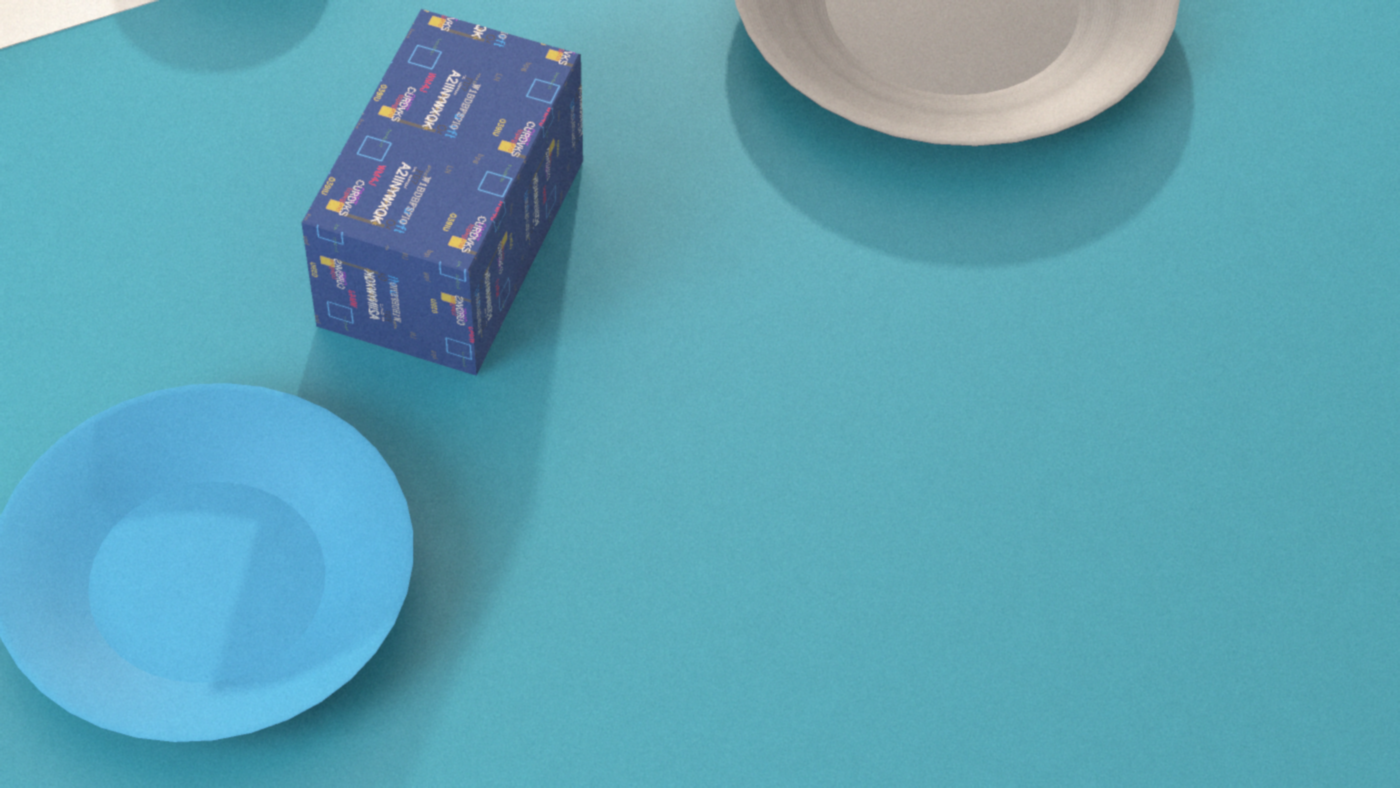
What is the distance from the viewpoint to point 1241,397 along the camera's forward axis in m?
1.29

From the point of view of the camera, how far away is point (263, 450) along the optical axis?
1251 mm

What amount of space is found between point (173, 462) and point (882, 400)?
0.979 ft

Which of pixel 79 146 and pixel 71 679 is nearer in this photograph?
pixel 71 679

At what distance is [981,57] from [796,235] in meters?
0.13

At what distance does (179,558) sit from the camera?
1.23 m

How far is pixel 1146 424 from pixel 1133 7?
22.6 centimetres

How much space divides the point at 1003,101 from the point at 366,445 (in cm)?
34.2

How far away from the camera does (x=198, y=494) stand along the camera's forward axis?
1246mm

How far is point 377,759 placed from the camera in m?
1.18

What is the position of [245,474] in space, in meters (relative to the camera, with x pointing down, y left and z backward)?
(0.033, 0.188, -1.250)

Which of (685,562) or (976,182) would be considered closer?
(685,562)

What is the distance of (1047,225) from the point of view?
134.1 centimetres

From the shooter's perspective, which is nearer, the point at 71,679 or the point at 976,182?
the point at 71,679

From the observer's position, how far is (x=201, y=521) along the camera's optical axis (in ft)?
4.06

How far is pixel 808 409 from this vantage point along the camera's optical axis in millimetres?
1281

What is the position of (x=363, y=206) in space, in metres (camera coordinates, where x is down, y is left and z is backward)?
(-0.077, 0.139, -1.246)

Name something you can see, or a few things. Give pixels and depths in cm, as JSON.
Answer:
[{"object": "plate", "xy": [202, 562], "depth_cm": 122.7}]
